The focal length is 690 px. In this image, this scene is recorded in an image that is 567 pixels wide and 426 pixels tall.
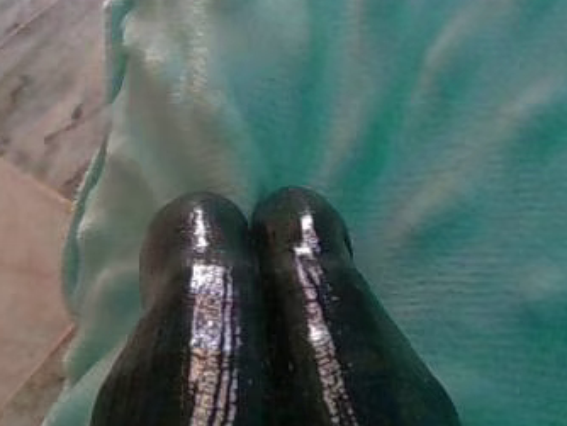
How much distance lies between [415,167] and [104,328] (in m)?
0.06

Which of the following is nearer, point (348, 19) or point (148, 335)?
point (148, 335)

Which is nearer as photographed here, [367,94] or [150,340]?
[150,340]

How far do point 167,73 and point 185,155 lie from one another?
0.060ft

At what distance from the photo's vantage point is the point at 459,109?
11.8 cm

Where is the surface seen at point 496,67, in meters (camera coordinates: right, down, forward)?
(0.036, -0.025, 0.121)

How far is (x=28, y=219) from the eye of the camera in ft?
2.14

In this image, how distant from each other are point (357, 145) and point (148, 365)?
6.4 cm

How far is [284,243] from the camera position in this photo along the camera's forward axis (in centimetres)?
8.3

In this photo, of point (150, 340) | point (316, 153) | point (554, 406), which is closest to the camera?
point (150, 340)

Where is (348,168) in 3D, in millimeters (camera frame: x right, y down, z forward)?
(11, -7, 115)

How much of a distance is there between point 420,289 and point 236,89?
0.04 meters

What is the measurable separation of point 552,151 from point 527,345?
0.03 m

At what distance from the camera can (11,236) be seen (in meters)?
0.64

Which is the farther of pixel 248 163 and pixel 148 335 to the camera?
pixel 248 163

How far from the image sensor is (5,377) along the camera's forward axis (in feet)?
1.85

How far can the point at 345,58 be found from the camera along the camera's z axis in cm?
12.4

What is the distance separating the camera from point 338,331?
6.8 cm

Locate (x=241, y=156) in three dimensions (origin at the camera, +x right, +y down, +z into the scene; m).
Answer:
(-0.007, -0.009, 0.111)

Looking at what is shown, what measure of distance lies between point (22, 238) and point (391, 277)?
1.949ft

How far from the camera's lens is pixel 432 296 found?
105 mm

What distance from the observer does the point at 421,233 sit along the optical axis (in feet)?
0.36

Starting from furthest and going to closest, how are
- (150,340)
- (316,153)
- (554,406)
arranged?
1. (316,153)
2. (554,406)
3. (150,340)
